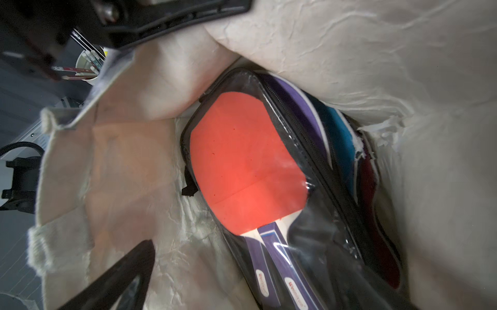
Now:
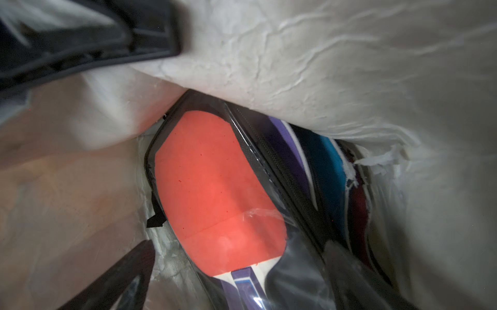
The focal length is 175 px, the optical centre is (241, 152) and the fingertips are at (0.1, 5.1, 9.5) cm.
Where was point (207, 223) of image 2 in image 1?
[236, 188]
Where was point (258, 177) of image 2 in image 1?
[285, 144]
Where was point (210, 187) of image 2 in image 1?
[240, 157]
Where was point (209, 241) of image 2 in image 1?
[237, 204]
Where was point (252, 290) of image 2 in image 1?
[276, 240]
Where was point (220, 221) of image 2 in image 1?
[249, 185]
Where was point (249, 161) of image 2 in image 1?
[277, 130]
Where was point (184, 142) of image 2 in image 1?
[219, 119]
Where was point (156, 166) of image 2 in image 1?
[191, 142]
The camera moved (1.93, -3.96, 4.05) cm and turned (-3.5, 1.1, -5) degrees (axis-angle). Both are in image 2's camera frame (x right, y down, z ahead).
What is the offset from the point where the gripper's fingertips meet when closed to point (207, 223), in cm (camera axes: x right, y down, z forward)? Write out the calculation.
Same point in image 1: (236, 188)
Lens distortion: small
Without the rotation = (236, 188) rotated by (3.5, -1.1, 5) degrees = (230, 176)
Parallax in y = 176 − 223 = -47 px
Pixels from centre = 176 − 152 = 24 px
Depth = (focal length × move down − pixels from centre × move ahead) ÷ parallax = (175 × (-3.96) − 24 × 4.05) ÷ (-47) = (-693 − 97.2) ÷ (-47) = -790.2 ÷ (-47) = 16.8 cm
Right of the camera ≈ -3.3 cm
Down from the camera ≈ 6.4 cm
From the fingertips = (right, down, depth) − fingertips = (-3.3, 6.4, 16.8) − (0.1, 5.1, 9.5) = (-3.4, 1.3, 7.3) cm
Is that point where the fingertips would close? no
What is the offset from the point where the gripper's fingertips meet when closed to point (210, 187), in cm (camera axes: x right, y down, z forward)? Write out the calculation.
Same point in image 1: (240, 157)
Lens distortion: small
Without the rotation = (240, 157) rotated by (3.5, -1.1, 5) degrees = (237, 146)
Parallax in y = 146 − 187 = -41 px
Pixels from centre = 146 − 152 = -6 px
Depth = (focal length × move down − pixels from centre × move ahead) ÷ parallax = (175 × (-3.96) − (-6) × 4.05) ÷ (-41) = (-693 − (-24.3)) ÷ (-41) = -668.7 ÷ (-41) = 16.3 cm
Right of the camera ≈ -2.9 cm
Down from the camera ≈ 3.1 cm
From the fingertips = (right, down, depth) − fingertips = (-2.9, 3.1, 16.3) − (0.1, 5.1, 9.5) = (-3.0, -2.0, 6.8) cm
Is that point where the fingertips would close? no
